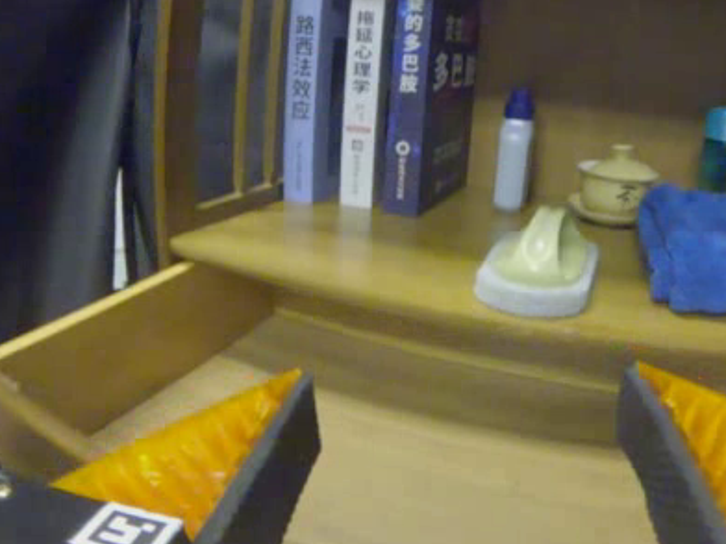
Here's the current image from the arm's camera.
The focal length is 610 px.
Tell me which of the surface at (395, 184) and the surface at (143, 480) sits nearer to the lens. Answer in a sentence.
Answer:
The surface at (143, 480) is nearer the lens.
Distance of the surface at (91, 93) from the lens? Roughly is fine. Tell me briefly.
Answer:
Estimated at 75 centimetres.
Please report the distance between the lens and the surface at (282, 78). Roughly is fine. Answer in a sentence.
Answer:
It's 54 centimetres away.
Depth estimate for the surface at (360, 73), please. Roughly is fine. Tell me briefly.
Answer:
54 centimetres or so.
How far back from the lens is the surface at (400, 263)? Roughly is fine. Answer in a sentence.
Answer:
It's 45 centimetres away.
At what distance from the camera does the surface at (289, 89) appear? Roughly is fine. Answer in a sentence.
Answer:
I'd say 54 centimetres.
